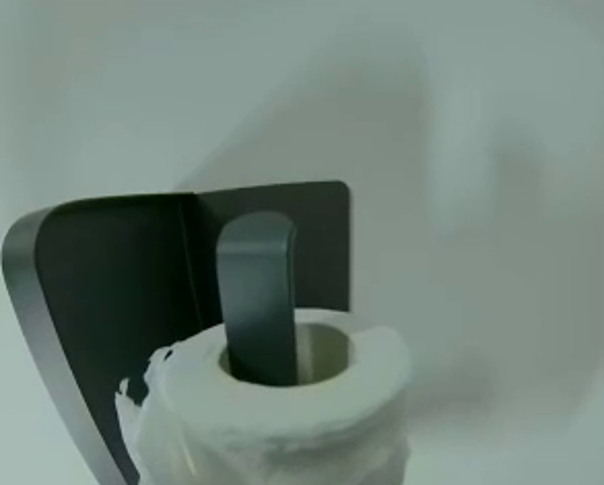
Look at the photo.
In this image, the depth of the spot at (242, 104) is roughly 19 cm.
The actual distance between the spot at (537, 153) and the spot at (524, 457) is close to 22 cm.
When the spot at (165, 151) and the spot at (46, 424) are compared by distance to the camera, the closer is the spot at (165, 151).
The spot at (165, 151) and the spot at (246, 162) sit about 6 cm from each other.
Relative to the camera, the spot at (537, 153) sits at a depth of 16 cm.
